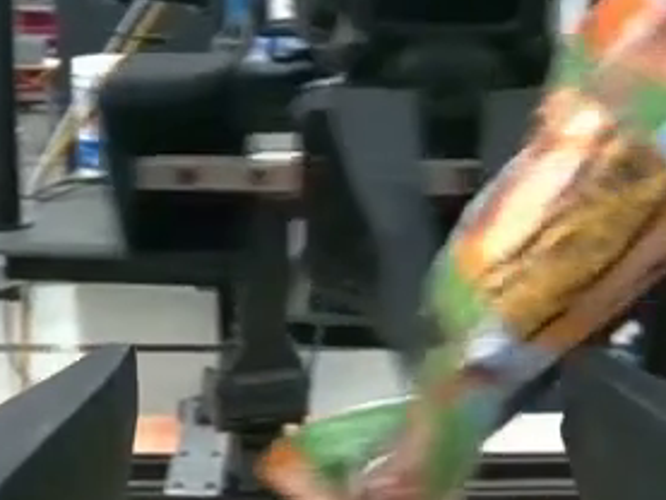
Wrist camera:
sensor-to-surface at (27, 414) distance - 7.9 cm
measured depth of the surface at (602, 443) - 9.5 cm
the surface at (253, 402) distance to camera - 67.6 cm
